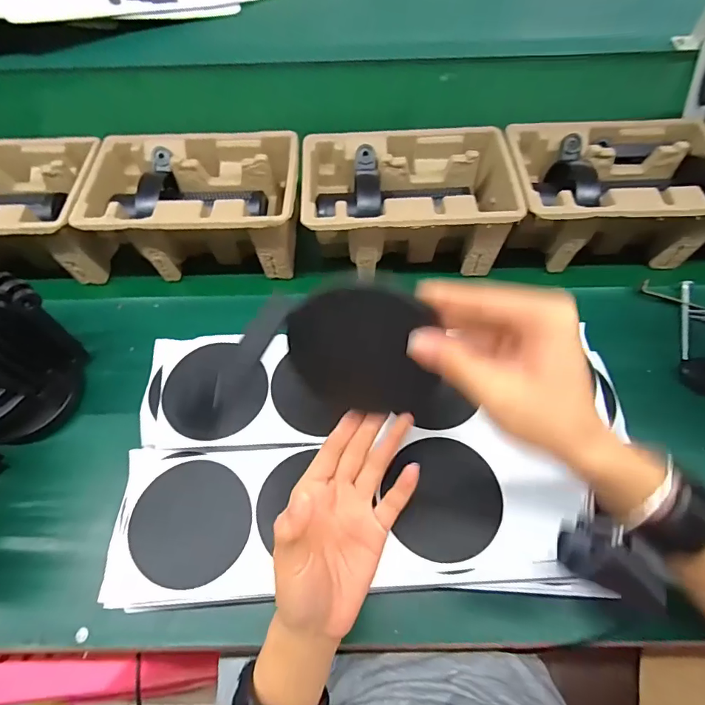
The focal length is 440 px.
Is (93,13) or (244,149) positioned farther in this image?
(93,13)

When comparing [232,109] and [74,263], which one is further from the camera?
[232,109]

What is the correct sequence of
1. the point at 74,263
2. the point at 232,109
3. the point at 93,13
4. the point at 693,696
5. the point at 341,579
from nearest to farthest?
the point at 341,579 → the point at 74,263 → the point at 693,696 → the point at 93,13 → the point at 232,109

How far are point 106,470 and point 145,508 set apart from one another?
133mm

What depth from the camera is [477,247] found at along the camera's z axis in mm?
486

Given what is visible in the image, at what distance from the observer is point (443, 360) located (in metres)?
0.254

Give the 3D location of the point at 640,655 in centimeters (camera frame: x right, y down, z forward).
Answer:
(41.7, 44.0, 64.0)

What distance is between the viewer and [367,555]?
0.981 ft

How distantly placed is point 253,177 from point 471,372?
0.378 meters

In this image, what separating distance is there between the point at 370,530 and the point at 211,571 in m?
0.130

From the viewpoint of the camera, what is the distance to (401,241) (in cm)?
51.8

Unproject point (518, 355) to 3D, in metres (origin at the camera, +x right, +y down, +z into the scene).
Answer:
(0.088, 0.002, 0.235)

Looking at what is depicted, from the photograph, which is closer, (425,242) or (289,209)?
(289,209)

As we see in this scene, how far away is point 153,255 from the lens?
0.497 m

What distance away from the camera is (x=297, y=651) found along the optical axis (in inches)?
11.19

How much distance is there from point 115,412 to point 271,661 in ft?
0.998

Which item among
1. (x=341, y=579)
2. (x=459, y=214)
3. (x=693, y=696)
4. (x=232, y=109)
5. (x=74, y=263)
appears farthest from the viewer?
(x=232, y=109)

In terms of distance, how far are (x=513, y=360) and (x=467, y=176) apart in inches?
13.04

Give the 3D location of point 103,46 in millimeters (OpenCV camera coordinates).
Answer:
(-480, -590, 849)

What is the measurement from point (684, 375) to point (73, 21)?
109.2 cm

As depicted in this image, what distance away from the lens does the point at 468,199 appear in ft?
1.470

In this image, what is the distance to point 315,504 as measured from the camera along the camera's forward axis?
306 mm

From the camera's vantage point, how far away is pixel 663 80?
818 mm
